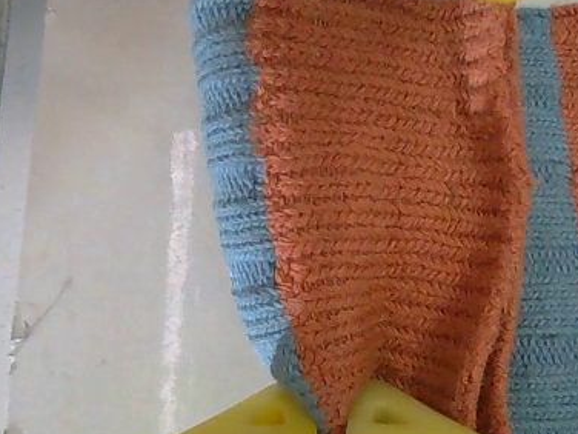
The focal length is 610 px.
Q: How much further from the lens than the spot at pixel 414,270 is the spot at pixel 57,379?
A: 2.2 cm.
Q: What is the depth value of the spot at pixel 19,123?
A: 12.5 cm.
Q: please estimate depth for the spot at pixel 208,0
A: 9.0 cm.
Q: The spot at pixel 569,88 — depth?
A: 10.1 cm.
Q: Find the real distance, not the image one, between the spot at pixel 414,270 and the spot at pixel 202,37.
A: 4.8 cm.
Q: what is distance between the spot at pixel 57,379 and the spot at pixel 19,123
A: 5.1 cm.
